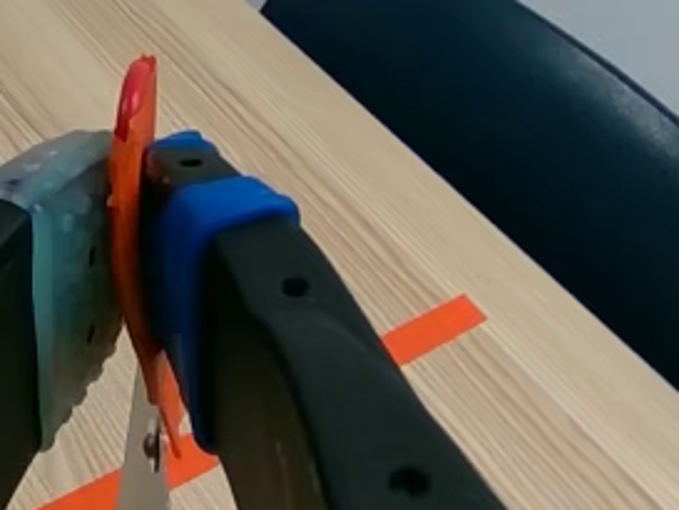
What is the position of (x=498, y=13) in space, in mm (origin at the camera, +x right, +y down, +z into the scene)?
(108, -165, 666)

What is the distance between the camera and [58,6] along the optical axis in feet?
2.135

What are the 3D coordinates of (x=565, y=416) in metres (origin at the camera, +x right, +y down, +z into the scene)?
(0.115, 0.082, 0.529)

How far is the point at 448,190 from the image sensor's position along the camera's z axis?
24.88 inches

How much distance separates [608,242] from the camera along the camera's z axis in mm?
620

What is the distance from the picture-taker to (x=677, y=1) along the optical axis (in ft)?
3.582

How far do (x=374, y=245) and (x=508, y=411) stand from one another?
0.399 ft

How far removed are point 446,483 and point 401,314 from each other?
0.478 metres

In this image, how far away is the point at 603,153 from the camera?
2.062 feet

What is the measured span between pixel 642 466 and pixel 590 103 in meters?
0.234

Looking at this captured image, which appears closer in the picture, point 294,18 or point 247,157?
point 247,157

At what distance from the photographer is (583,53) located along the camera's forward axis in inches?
25.74

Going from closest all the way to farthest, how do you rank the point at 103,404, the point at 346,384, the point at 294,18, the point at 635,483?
the point at 346,384
the point at 103,404
the point at 635,483
the point at 294,18

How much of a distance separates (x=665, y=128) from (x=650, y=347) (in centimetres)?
13.4

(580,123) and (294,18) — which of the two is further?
(294,18)

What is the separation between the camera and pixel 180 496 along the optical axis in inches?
16.82

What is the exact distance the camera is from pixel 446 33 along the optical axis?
67.3 cm

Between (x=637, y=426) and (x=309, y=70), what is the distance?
31.4 centimetres

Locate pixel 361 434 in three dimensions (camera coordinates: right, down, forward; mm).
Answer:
(1, 12, 71)

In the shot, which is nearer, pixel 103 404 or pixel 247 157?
pixel 103 404

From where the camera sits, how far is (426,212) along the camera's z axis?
2.006 feet

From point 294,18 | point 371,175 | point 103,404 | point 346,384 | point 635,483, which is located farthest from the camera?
point 294,18

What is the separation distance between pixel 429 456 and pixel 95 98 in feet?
1.836
